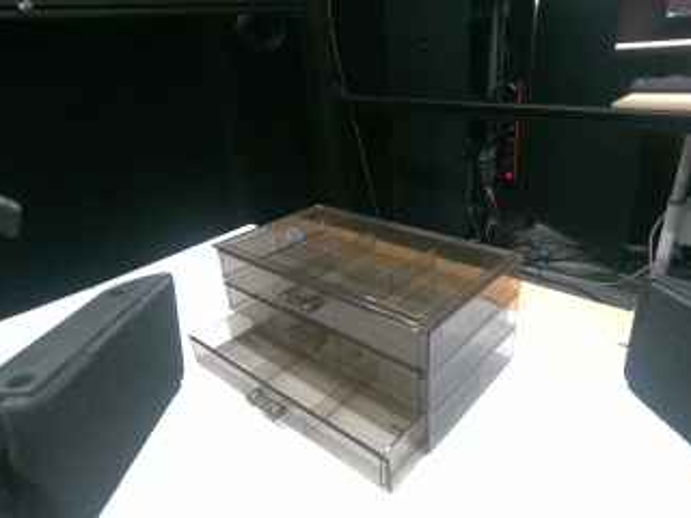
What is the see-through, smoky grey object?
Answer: It is a small plastic organizer with drawers.
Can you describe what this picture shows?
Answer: A clear grey plastic drawer unit with its bottom drawer pulled open sits on a white surface between two dark gripper fingers, with cables and dark equipment behind it.
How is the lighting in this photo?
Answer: Bright tabletop, dark background
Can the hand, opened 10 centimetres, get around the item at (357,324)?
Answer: no
